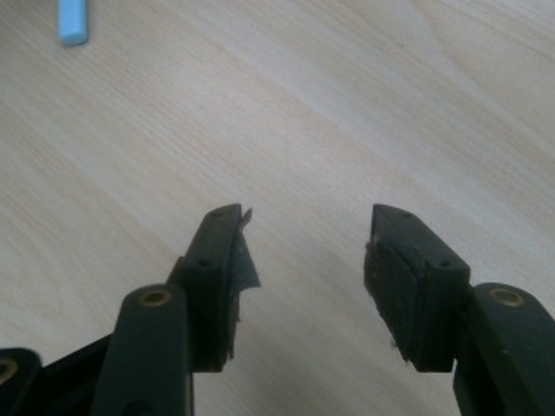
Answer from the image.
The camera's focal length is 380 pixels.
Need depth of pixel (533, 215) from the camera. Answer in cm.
14.1 cm.

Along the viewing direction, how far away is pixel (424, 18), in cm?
16.1 cm.

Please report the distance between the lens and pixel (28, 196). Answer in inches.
6.2 in.

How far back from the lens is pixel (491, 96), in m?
0.152 m.

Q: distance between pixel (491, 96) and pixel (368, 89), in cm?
4.9 cm.

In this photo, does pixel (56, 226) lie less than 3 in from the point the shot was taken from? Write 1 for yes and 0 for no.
0

